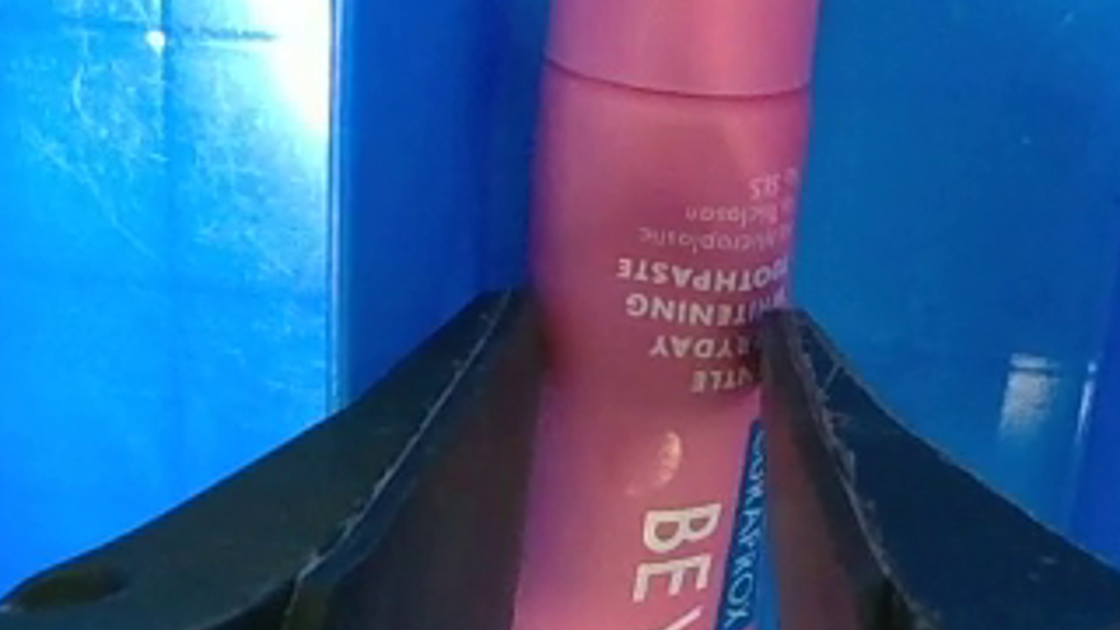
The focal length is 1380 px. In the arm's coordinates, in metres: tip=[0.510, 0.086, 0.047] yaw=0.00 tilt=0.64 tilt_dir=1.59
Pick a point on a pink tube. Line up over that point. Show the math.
Pink tube: pixel (677, 71)
Where the gripper would land: (643, 331)
Gap right in the picture ≈ 0.004 m
Gap up in the picture ≈ 0.030 m
Picture right, in the arm's axes = (cos(yaw), sin(yaw)) = (cos(0.00), sin(0.00)) = (1.000, 0.000)
Picture up, in the arm's axes = (-sin(yaw), cos(yaw)) = (0.000, 1.000)
Move = gap right × picture right + gap up × picture up = 0.004 × (1.000, 0.000) + 0.030 × (0.000, 1.000) = (0.004, 0.030) m
Goal = tip + move = (0.510, 0.086) + (0.004, 0.030) = (0.514, 0.116) m
Distance to move = √(0.004² + 0.030²) = 0.030 m
Lined up to begin with (within 0.02 m)? 0.030 ≥ 0.02, so no
